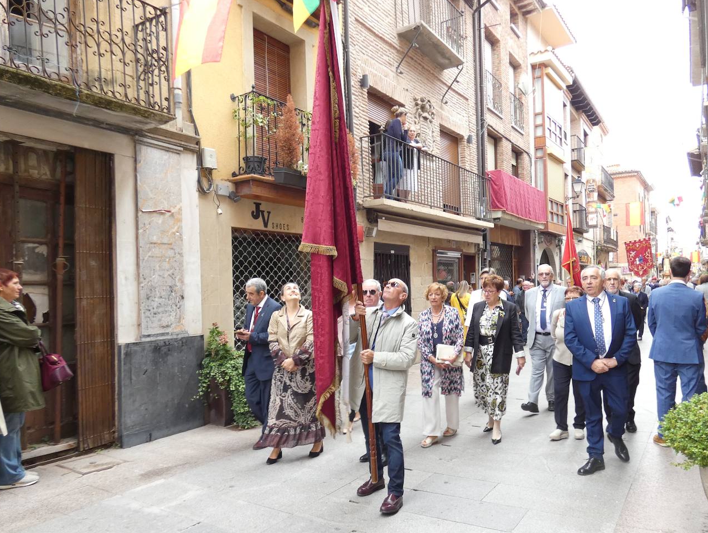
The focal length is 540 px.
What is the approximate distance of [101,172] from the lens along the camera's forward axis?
5983mm

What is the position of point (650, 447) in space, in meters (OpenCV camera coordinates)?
(2.97, 1.81, 5.45)

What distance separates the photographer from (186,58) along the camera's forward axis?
18.2 feet

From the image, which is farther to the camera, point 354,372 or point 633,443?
point 633,443

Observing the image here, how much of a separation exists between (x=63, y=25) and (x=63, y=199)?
172 centimetres

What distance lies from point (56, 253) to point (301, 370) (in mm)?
2918

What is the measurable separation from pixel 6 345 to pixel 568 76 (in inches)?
896

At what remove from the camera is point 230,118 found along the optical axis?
7523mm

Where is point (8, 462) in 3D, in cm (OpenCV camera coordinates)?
(-296, 168, 459)

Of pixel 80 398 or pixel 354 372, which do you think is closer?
pixel 354 372

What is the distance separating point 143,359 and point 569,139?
22117 millimetres

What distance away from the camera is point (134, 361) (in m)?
5.95

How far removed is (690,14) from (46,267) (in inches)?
501

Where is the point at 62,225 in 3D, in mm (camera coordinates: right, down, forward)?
(-3086, -433, 5702)

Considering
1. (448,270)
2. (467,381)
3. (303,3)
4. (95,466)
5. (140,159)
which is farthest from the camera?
(448,270)

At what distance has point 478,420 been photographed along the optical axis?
6748 mm

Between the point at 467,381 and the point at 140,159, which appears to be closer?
the point at 140,159

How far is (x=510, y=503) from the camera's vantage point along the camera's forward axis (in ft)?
13.4

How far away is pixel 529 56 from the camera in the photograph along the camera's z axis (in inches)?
766

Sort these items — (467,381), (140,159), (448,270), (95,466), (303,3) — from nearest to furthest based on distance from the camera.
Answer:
(303,3), (95,466), (140,159), (467,381), (448,270)

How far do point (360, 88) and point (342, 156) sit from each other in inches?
282

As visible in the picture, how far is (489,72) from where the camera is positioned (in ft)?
53.5

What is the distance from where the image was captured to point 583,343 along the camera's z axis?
4.95 metres
